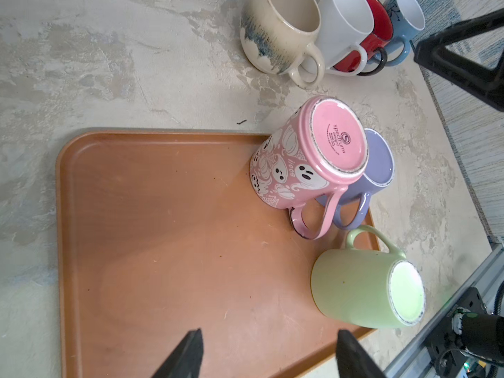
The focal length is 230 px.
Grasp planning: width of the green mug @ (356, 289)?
About 4.3 inches across.
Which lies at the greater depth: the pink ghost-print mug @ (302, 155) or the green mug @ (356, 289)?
Probably the green mug.
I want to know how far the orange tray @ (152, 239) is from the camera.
I'd say 9.1 inches.
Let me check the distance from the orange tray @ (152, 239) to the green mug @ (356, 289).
Looks like 8.4 inches.
